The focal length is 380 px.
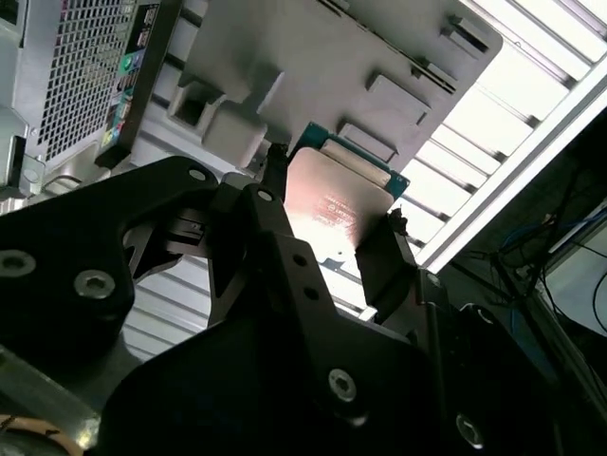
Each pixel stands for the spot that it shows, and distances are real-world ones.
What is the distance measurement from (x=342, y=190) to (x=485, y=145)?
26.7cm

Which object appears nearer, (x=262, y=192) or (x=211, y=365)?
(x=211, y=365)

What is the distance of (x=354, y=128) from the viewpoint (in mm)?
334

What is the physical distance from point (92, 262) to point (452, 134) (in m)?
0.34

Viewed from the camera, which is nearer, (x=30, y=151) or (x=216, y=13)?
(x=30, y=151)

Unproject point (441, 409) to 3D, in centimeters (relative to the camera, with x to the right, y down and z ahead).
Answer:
(2.5, 3.3, 6.7)

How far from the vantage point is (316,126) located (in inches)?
5.33

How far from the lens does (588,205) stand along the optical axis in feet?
3.78

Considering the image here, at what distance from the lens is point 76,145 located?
0.892 feet

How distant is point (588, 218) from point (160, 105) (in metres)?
1.16

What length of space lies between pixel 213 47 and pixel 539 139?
0.30 m

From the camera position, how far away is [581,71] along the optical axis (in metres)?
0.31

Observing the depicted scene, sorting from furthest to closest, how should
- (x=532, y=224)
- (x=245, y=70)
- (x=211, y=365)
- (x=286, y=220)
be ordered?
(x=532, y=224)
(x=245, y=70)
(x=286, y=220)
(x=211, y=365)

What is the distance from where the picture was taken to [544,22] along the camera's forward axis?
295 millimetres

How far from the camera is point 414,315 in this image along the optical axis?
10.2 cm

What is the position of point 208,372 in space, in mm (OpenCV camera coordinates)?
(-15, 24, 62)

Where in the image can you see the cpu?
(335, 200)

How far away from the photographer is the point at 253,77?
32.5 cm
